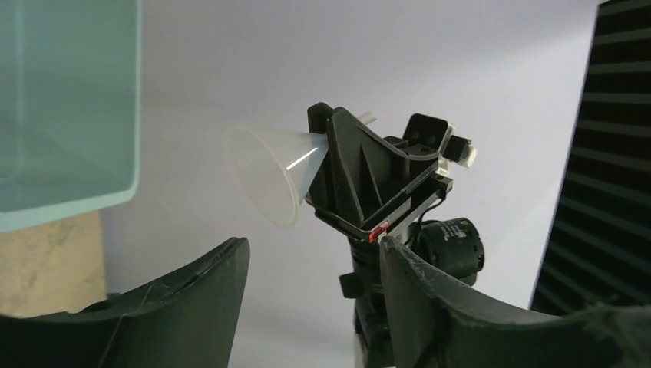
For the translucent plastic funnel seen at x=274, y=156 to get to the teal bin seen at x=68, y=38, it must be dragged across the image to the left.
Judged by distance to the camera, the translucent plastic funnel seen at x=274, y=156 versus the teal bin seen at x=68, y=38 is closer.
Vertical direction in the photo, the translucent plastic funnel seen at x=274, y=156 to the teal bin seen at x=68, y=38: up.
